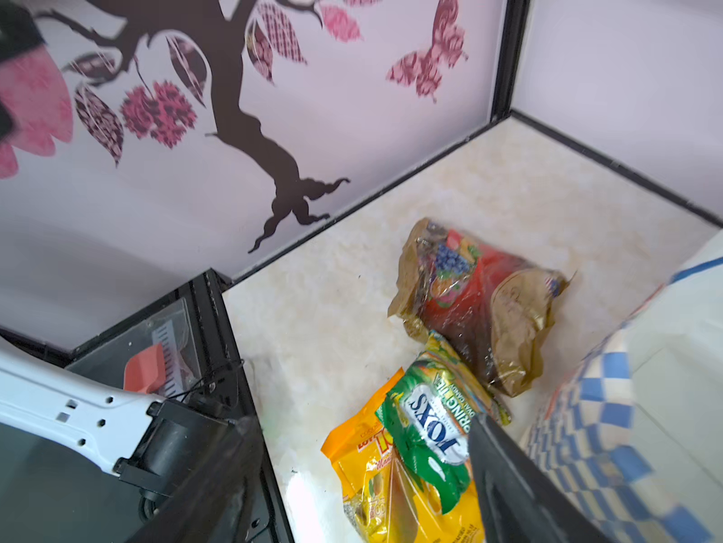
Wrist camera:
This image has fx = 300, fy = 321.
**Question:** What left/right and up/down correction puts the yellow-orange packet at (392, 507) dead ahead of the jaws?
**Answer:** 26 mm right and 254 mm down.

**Question:** What about the green packet at (434, 400), within 600 mm of the jaw tips?
**Answer:** Yes.

**Question:** From the tips of the fingers, how far forward along the approach axis is the yellow-orange packet at (392, 507)?
**Answer:** Approx. 107 mm.

